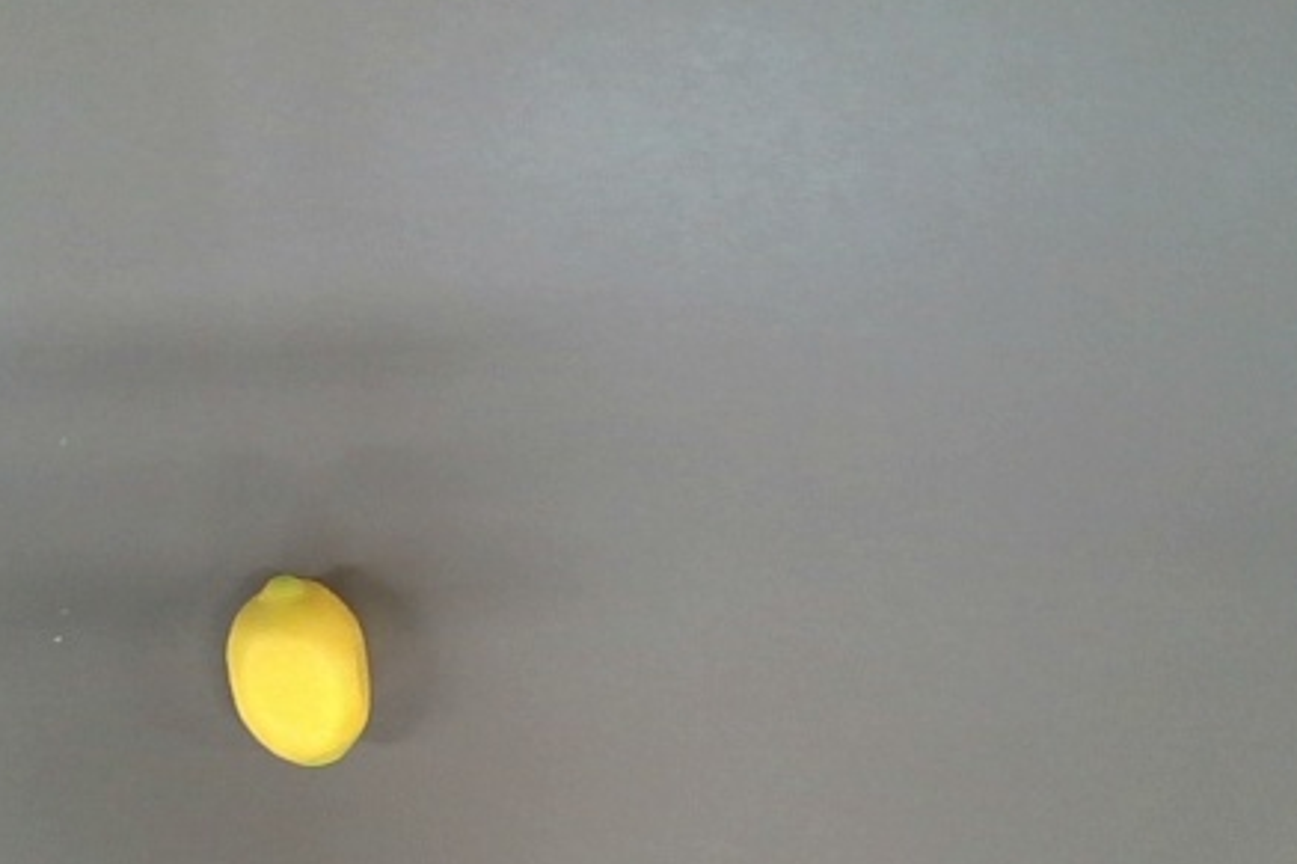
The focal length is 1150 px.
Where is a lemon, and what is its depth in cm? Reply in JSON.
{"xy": [292, 651], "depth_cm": 51.1}
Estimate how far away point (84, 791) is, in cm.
58.3
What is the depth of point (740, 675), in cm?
57.1
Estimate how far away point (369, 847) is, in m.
0.593
